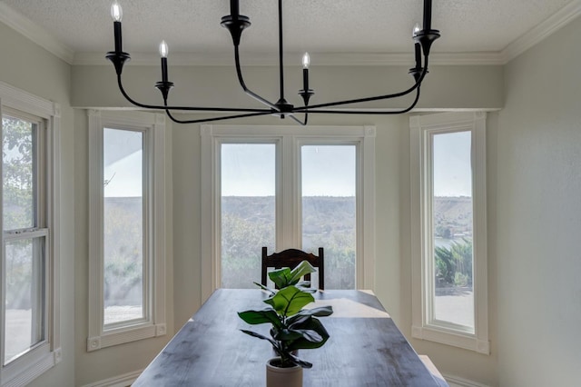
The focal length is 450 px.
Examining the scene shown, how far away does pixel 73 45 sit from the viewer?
2895 mm

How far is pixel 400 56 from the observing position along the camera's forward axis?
9.99 feet

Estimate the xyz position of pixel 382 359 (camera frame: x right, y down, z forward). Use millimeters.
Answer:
(362, 651, 1767)

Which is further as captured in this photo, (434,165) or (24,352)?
(434,165)

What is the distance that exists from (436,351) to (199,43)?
2.85 metres

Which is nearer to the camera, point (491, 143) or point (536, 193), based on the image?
point (536, 193)

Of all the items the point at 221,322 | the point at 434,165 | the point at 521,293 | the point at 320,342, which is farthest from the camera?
the point at 434,165

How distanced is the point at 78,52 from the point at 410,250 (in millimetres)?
2831

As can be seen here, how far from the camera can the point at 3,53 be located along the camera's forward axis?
2344 mm

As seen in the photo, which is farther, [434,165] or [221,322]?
[434,165]

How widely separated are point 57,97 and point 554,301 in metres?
3.22

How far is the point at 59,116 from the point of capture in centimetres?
289

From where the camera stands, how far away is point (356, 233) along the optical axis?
3688 millimetres

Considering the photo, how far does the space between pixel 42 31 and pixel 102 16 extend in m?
0.47

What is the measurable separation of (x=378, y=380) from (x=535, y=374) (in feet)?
5.43

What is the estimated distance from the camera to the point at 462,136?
11.1 feet

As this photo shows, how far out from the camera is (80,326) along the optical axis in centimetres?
317

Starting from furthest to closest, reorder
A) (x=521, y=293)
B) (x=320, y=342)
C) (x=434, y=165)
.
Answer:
(x=434, y=165)
(x=521, y=293)
(x=320, y=342)

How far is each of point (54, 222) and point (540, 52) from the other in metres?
3.13

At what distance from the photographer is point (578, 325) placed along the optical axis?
226 cm

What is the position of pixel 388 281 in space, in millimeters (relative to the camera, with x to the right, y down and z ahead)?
(802, 714, 3660)

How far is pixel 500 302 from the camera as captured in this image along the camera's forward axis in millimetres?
3150

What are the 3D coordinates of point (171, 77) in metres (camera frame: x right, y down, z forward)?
(-0.83, -0.80, 3.11)
